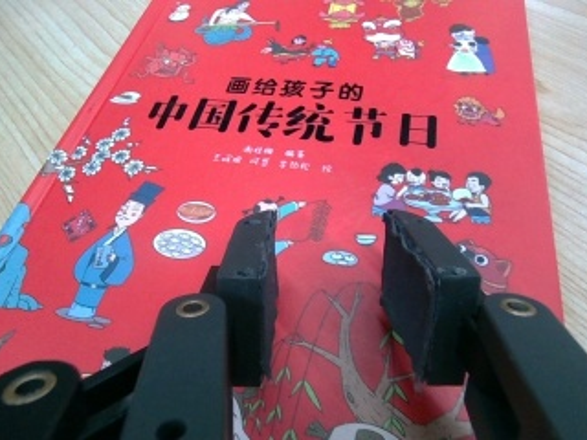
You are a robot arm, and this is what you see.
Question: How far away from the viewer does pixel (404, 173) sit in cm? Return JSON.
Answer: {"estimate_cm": 13.0}

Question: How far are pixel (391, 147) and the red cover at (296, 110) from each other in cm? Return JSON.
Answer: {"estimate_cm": 3.9}

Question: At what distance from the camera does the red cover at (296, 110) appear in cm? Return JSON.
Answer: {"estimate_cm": 14.9}

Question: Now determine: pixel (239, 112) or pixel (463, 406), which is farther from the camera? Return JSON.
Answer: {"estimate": "pixel (239, 112)"}

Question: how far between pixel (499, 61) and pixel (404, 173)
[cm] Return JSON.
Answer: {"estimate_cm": 6.7}

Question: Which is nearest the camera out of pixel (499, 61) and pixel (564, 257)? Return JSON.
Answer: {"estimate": "pixel (564, 257)"}

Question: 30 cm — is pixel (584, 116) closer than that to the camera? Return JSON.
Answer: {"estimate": true}

